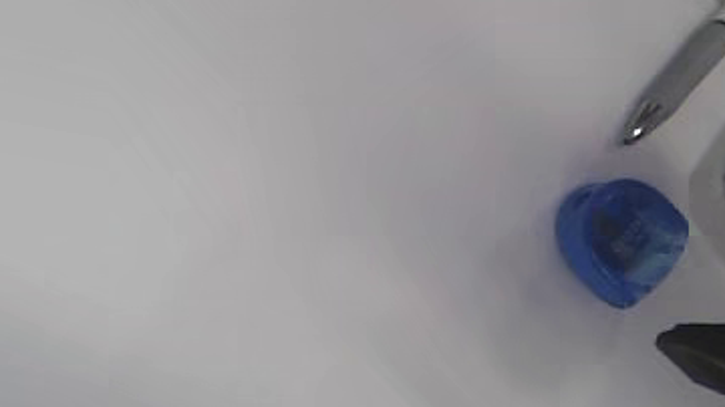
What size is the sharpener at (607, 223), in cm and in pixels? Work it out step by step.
Physical span ≈ 4.0 cm
Edge pixels: (573, 189), (663, 279)
Apparent span = √((663 - 573)² + (279 - 189)²) = 127 px
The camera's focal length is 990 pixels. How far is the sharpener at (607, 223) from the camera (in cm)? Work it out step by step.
Depth = focal length × physical span / apparent span = 990 × 4.0 / 127 = 31.2 cm
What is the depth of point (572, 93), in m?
0.333
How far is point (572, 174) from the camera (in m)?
0.333
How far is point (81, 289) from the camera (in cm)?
29.4
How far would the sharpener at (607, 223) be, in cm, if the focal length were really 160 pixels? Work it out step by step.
Depth = focal length × physical span / apparent span = 160 × 4.0 / 127 = 5.0 cm
